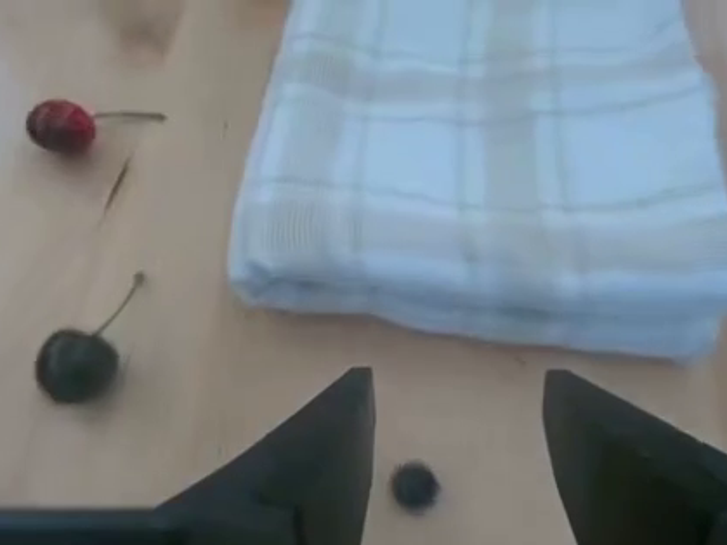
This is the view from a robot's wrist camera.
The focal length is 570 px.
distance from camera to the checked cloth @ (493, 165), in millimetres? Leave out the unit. 199
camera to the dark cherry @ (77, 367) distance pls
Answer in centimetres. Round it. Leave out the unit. 17
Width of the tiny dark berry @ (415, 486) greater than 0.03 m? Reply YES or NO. NO
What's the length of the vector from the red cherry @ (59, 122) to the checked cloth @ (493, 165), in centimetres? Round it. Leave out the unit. 17
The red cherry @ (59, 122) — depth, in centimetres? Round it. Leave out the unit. 22
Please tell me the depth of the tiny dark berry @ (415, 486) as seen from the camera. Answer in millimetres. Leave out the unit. 181
